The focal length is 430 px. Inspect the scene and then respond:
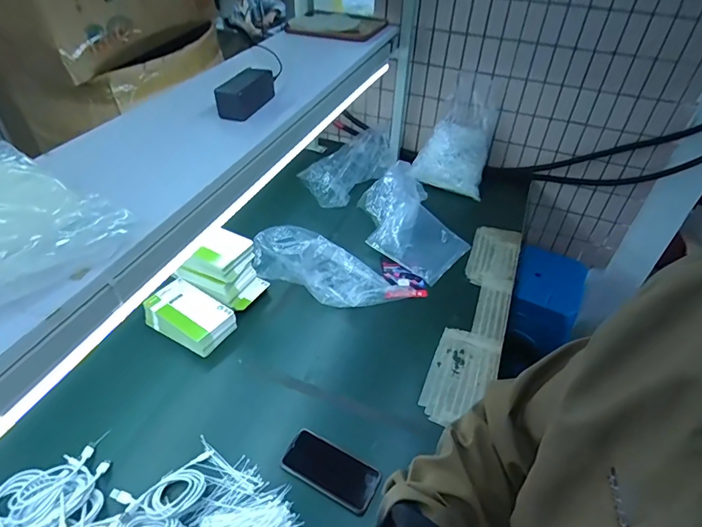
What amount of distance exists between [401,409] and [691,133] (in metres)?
0.942

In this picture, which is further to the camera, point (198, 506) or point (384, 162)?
point (384, 162)

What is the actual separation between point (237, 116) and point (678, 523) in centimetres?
75.4

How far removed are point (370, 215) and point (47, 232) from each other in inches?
33.20

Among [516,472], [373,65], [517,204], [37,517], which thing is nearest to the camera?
[516,472]

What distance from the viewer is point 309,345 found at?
1011 mm

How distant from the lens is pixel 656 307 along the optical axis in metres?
0.260

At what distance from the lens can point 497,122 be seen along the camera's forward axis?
1.264m

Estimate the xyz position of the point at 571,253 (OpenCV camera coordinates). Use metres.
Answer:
(0.734, -0.032, 1.436)

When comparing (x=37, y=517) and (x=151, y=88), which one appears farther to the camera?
(x=151, y=88)

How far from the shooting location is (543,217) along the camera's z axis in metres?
1.381

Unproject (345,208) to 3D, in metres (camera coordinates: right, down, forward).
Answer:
(-0.015, -0.165, 1.293)

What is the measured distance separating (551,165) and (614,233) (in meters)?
0.297

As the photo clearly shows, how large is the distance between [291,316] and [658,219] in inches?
42.67

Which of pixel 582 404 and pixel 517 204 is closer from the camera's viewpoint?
pixel 582 404

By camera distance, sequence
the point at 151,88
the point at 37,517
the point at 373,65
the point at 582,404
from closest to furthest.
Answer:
1. the point at 582,404
2. the point at 37,517
3. the point at 151,88
4. the point at 373,65

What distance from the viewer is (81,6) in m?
0.882

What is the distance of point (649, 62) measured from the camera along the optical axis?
2.930ft

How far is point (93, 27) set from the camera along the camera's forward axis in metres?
0.926

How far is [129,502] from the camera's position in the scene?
67.0 cm

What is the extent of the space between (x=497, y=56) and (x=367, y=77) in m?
0.359

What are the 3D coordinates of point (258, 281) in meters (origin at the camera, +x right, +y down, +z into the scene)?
(-0.217, 0.043, 1.013)

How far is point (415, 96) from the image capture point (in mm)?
1369
